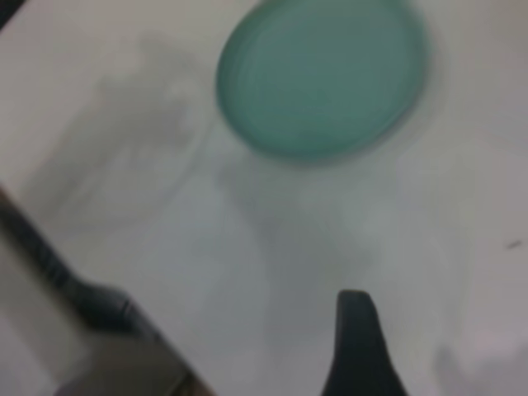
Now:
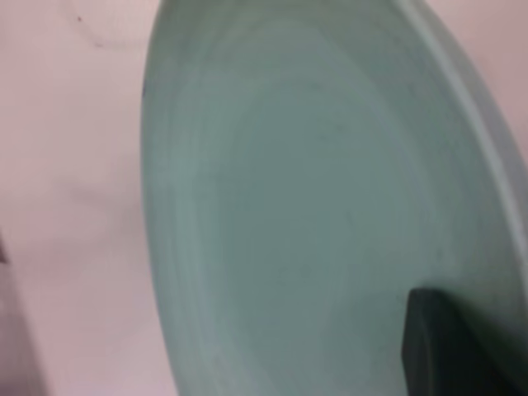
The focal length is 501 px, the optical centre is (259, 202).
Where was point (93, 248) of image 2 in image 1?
[274, 364]
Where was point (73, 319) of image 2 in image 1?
out of view
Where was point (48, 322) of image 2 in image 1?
out of view
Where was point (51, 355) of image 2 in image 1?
out of view
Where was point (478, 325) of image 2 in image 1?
on the gripper
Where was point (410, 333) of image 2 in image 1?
on the gripper
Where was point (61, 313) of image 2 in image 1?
out of view
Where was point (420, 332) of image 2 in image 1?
on the gripper
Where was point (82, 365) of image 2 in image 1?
out of view
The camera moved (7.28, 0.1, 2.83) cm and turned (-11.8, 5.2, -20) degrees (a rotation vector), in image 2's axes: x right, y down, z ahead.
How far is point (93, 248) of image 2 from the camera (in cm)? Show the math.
Same point in image 1: (274, 364)
Lens distortion: small
Without the rotation = (274, 364) rotated by (11.8, -5.2, 20) degrees = (193, 246)
Disparity in x = 193 − 93 = 100 px
Pixels from centre = 193 − 259 = -66 px
Depth = (focal length × move right − pixels from centre × move ahead) ÷ disparity = (501 × 7.28 − (-66) × 2.83) ÷ 100 = (3647.28 − (-186.78)) ÷ 100 = 3834.06 ÷ 100 = 38.3 cm
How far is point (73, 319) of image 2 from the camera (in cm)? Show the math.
Same point in image 1: out of view, so can't triangulate
Depth ≈ 37.7 cm
